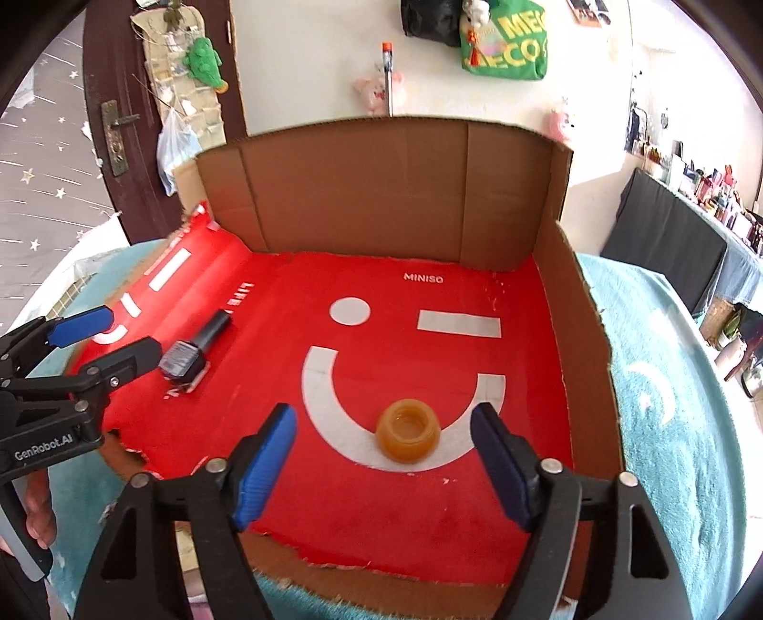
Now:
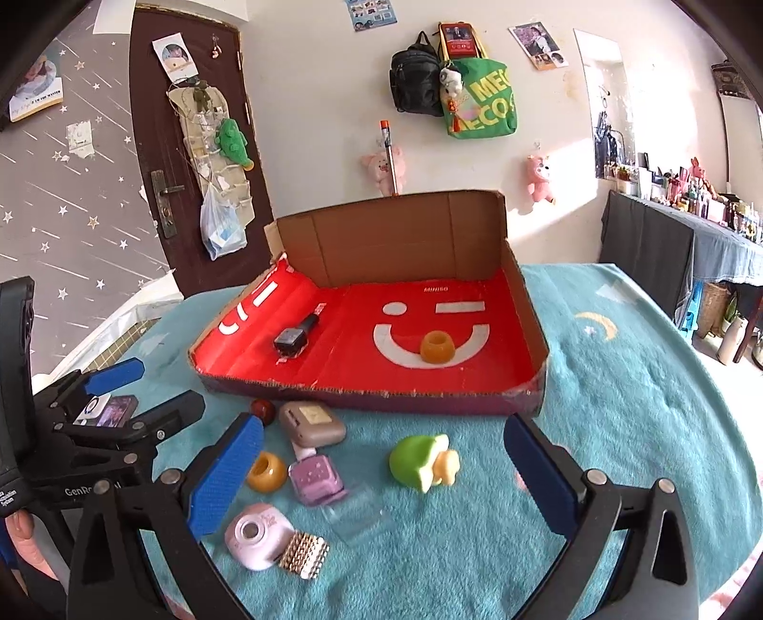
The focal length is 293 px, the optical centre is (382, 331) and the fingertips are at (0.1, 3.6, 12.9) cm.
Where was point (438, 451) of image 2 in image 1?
out of view
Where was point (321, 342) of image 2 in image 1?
[225, 369]
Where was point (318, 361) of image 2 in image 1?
[213, 411]
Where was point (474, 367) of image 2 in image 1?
[469, 480]
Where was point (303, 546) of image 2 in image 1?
out of view
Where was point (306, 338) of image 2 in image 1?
[206, 359]
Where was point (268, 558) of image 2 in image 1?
out of view
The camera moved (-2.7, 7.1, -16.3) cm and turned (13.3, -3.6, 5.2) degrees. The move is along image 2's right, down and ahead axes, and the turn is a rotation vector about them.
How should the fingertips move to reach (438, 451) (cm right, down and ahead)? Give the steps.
Same point in image 1: out of view, so can't triangulate
Depth by eye ≈ 18.4 cm
Right of the camera ≈ 3.8 cm
Down from the camera ≈ 8.1 cm
From the fingertips = (right, down, depth) - fingertips = (3.8, 8.1, 18.4) - (0.1, 3.6, 12.9) = (3.7, 4.5, 5.5) cm
If I closed now, would that point be between the fingertips? no
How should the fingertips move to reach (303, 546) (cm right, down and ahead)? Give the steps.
Same point in image 1: out of view, so can't triangulate
Depth by eye ≈ 14.3 cm
Right of the camera ≈ -5.0 cm
Down from the camera ≈ 13.6 cm
From the fingertips = (right, down, depth) - fingertips = (-5.0, 13.6, 14.3) - (0.1, 3.6, 12.9) = (-5.1, 10.0, 1.4) cm
If I closed now, would that point be between the fingertips? no
